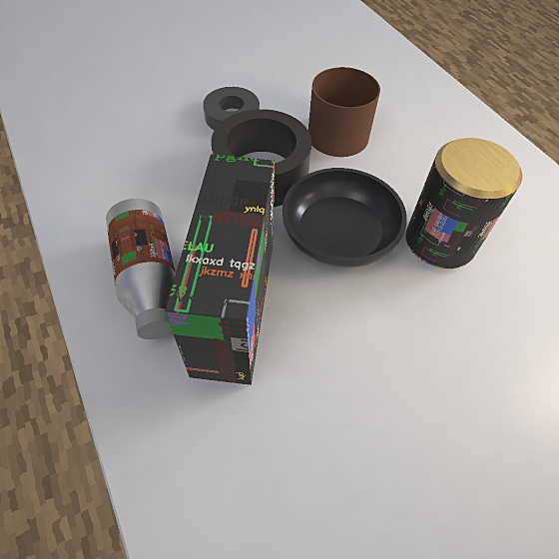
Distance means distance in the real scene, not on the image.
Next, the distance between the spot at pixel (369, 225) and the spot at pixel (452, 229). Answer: 0.094 m.
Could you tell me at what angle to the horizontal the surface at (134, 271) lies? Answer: 11°.
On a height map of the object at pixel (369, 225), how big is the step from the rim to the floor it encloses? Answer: 0.025 m.
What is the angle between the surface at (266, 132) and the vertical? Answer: 0°.
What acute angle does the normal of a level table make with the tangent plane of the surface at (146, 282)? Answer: 61°.
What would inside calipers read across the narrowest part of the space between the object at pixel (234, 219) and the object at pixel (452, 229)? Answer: 0.140 m.
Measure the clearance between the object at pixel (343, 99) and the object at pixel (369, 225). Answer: 0.055 m.
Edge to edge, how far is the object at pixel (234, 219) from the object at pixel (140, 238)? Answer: 0.018 m.
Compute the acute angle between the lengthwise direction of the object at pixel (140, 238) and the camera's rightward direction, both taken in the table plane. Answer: 72°.
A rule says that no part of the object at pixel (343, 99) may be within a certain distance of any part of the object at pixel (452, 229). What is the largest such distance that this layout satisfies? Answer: 0.118 m.
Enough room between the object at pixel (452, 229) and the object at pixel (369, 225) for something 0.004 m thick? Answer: Yep.
